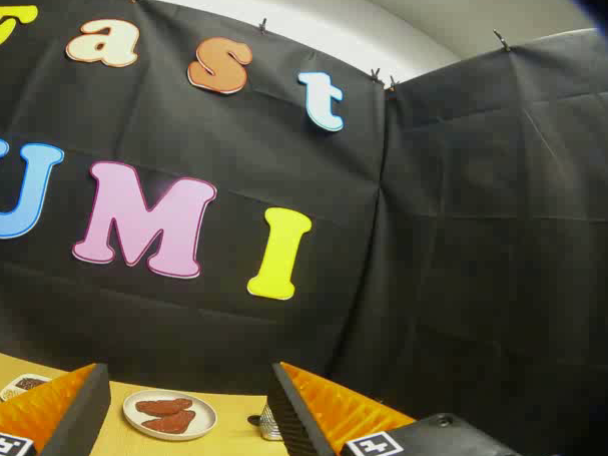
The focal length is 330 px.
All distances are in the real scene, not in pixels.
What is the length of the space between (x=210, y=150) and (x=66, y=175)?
1.302ft

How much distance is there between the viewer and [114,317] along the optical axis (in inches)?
27.28

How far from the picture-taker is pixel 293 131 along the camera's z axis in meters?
0.998

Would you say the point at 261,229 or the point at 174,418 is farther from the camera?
the point at 261,229

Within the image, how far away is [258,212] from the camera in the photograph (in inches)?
35.89

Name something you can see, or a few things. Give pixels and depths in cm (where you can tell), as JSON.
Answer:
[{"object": "small dish", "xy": [25, 385]}, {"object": "white plate", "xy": [170, 414], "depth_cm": 53.3}]

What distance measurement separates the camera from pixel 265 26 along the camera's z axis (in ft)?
3.533

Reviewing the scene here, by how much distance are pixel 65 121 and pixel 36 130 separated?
86mm

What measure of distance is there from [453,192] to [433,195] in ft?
0.246

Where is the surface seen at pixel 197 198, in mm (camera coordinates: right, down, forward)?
(-274, -89, 823)

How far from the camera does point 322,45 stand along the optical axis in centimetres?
120.9

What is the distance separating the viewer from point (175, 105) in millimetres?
810

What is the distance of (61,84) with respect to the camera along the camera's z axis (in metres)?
0.641

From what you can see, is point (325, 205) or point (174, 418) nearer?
point (174, 418)

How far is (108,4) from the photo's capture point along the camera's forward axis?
0.710m

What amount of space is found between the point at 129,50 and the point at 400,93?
1.029m

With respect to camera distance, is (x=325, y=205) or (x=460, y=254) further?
(x=325, y=205)

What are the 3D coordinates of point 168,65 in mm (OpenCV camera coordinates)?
(-360, -564, 807)
